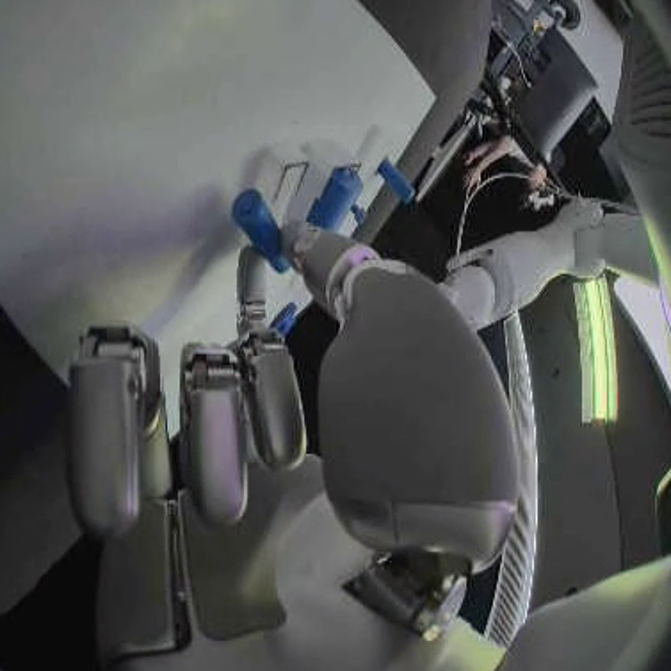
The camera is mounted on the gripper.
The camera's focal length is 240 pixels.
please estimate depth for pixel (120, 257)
Seen from the camera, pixel (120, 257) lies at a depth of 6.0 centimetres.
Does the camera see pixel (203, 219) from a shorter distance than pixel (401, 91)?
Yes.
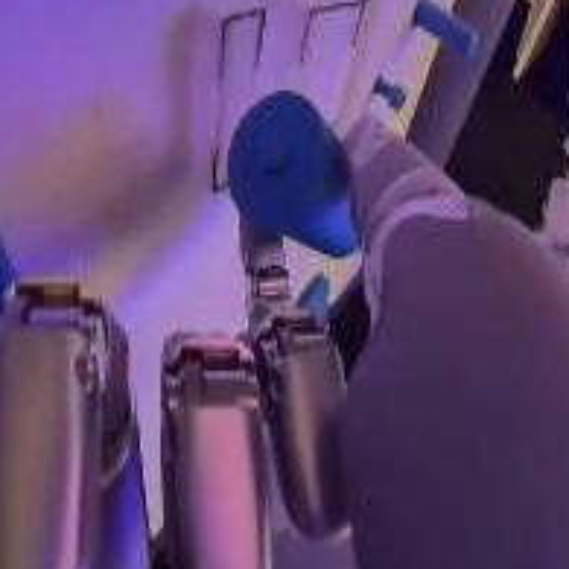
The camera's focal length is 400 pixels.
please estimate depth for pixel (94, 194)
Seen from the camera, pixel (94, 194) lies at a depth of 11.5 centimetres.
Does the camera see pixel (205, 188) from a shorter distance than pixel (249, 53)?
No.
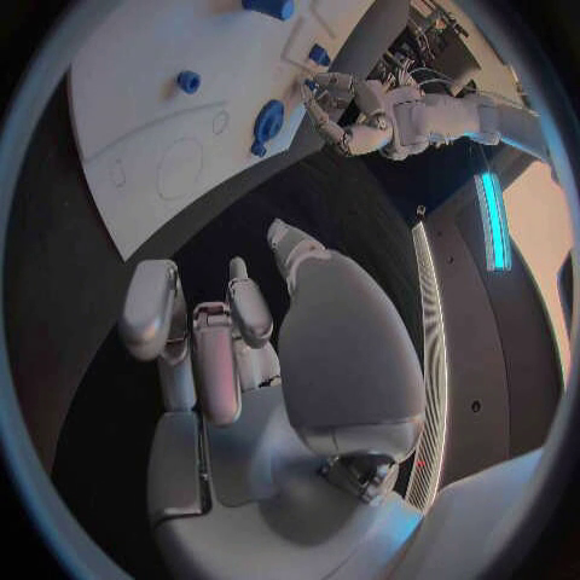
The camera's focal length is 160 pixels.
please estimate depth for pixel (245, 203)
Seen from the camera, pixel (245, 203) lies at a depth of 33.5 centimetres.
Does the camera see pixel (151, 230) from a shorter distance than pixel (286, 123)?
Yes.
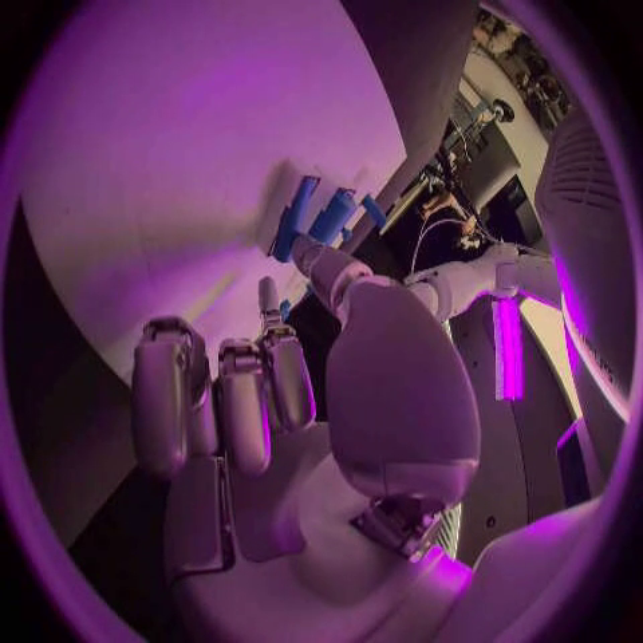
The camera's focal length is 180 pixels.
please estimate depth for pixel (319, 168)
Seen from the camera, pixel (319, 168) lies at a depth of 10.9 centimetres.
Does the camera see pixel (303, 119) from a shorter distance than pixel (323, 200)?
Yes.
